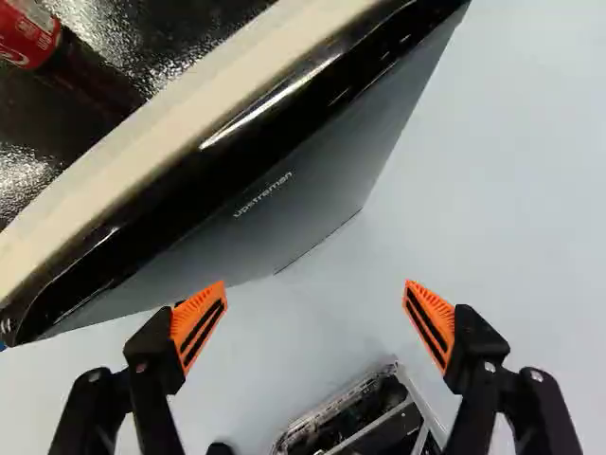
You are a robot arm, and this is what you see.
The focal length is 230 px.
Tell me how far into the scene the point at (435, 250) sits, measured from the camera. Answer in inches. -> Depth: 35.5 in.
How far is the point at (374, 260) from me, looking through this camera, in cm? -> About 91.8 cm from the camera.
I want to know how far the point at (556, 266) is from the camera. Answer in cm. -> Maybe 85.4 cm.
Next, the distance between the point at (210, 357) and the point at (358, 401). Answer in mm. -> Roughly 611 mm in a straight line.
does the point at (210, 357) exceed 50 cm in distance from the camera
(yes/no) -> Yes
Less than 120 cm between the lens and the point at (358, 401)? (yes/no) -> Yes
